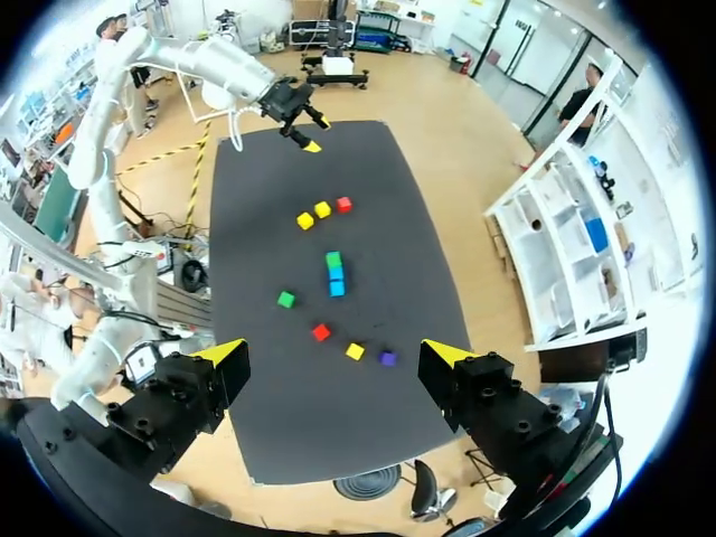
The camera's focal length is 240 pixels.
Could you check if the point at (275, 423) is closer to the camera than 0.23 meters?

nope

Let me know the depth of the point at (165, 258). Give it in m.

Close to 1.005 meters.

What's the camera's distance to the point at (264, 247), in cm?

Approximately 63.0 centimeters.

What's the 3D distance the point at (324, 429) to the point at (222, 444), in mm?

My estimate is 1095 millimeters.

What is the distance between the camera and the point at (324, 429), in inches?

Close to 19.0 inches.

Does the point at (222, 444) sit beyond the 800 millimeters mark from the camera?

yep

